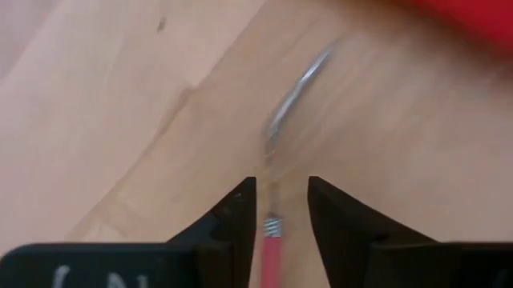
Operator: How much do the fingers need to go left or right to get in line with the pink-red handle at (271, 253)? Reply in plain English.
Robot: 0.3 cm left, approximately.
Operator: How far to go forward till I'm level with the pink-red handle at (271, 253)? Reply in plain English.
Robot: Roughly 1.4 cm ahead of the tips.
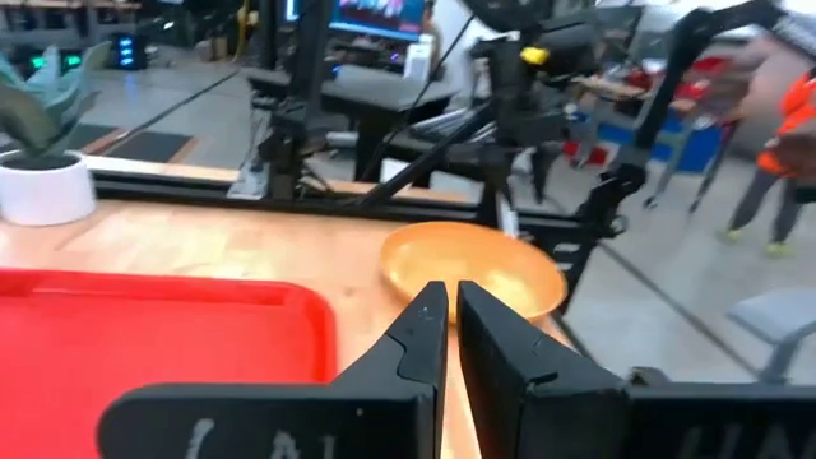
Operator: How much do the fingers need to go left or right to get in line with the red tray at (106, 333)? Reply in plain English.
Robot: 29.8 cm left, approximately.
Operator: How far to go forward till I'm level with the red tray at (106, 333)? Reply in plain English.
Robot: Roughly 23.1 cm ahead of the tips.
